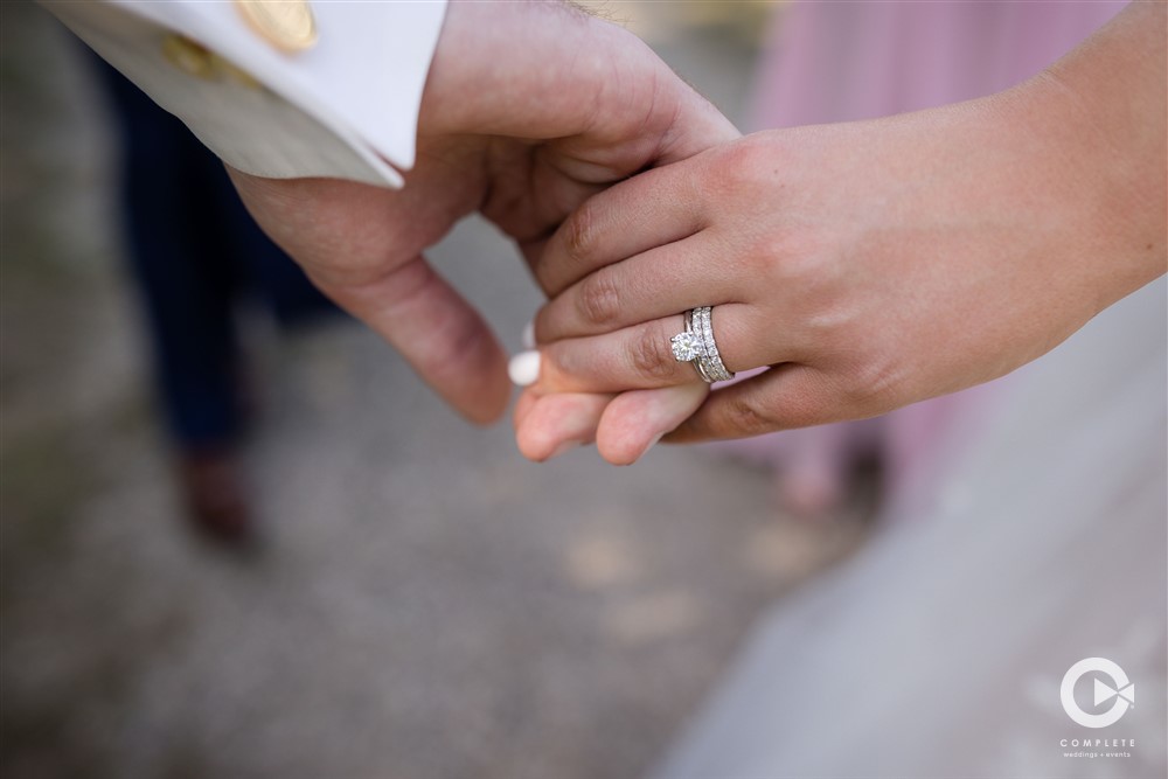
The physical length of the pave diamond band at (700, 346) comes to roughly 0.7 in.
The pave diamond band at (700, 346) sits 12.3 in from the camera.
